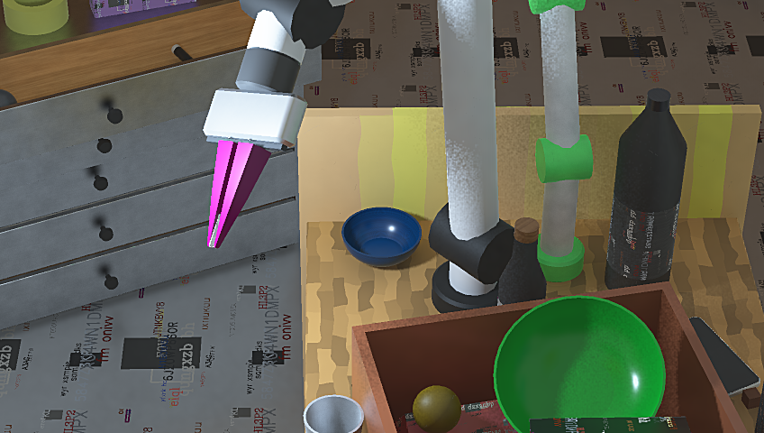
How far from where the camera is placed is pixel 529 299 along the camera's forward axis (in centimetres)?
237.2

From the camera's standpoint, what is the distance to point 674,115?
260.4 centimetres

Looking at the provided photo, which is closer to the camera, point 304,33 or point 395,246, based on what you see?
point 304,33

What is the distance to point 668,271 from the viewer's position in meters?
2.56

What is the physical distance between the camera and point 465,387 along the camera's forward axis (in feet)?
7.76

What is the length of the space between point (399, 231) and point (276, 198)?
46.08 inches

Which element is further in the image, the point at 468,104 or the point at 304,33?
the point at 468,104

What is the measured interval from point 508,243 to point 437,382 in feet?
0.78

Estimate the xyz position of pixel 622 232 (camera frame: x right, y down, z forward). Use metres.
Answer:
(0.318, 0.021, 2.517)

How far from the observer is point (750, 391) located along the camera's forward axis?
2415mm

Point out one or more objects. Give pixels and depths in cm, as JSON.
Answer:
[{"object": "bottle", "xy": [646, 197], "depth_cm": 246.3}]

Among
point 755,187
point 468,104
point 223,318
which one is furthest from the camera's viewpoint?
point 755,187

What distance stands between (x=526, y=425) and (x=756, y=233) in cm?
186.3

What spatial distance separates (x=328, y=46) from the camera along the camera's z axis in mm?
4494

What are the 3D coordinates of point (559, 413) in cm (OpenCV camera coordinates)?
(20.8, 23.1, 223.4)

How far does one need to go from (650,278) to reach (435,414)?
491 millimetres

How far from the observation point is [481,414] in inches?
88.67

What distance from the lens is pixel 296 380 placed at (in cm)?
360.4
